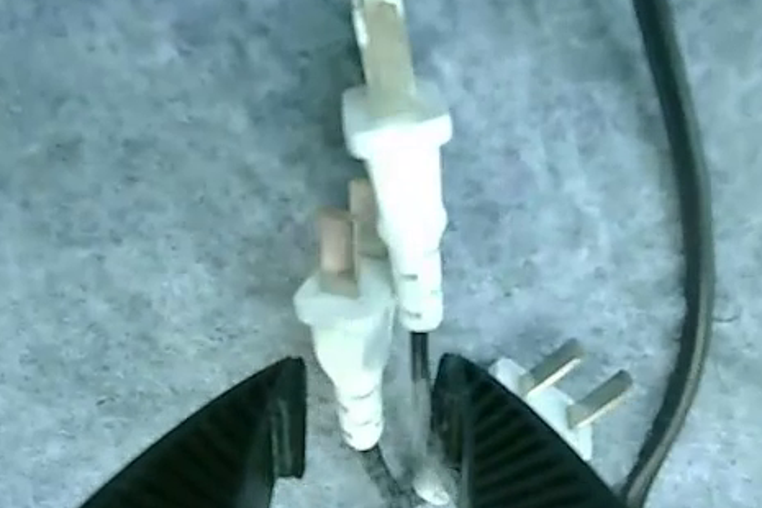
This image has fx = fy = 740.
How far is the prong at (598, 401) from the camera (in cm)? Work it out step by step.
Physical size: about 1.6 cm
Edges: (567, 423), (632, 378)
Size in pixels = sqrt((632 - 567)^2 + (423 - 378)^2) = 79 px
Distance from the camera = focal length * physical size / size in pixels = 740 * 1.6 / 79 = 15.0 cm
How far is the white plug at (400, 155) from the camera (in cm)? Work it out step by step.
Physical size: about 1.2 cm
Edges: (365, 166), (447, 141)
Size in pixels = sqrt((447 - 365)^2 + (166 - 141)^2) = 86 px
Distance from the camera = focal length * physical size / size in pixels = 740 * 1.2 / 86 = 10.3 cm
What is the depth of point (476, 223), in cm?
13.1
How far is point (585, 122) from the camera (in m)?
0.119
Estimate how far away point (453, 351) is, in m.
0.148
